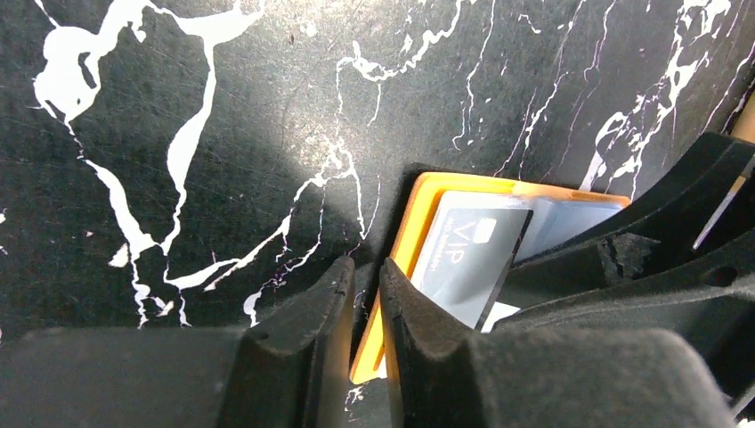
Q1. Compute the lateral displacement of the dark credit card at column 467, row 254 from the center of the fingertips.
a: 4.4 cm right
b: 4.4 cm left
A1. a

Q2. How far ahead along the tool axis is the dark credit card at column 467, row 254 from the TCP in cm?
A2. 1.1 cm.

